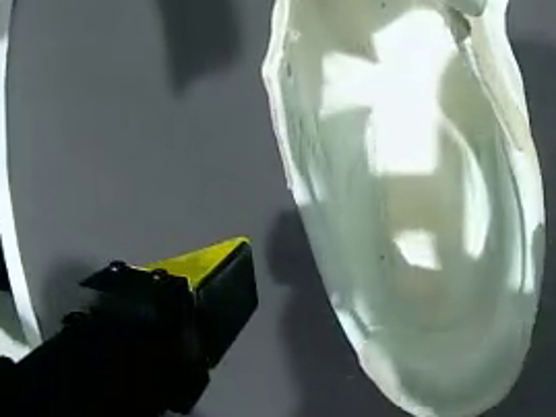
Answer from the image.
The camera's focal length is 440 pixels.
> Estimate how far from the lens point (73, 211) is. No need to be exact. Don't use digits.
thirty-one centimetres
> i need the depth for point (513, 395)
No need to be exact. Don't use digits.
twenty-one centimetres
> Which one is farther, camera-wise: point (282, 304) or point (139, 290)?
point (282, 304)
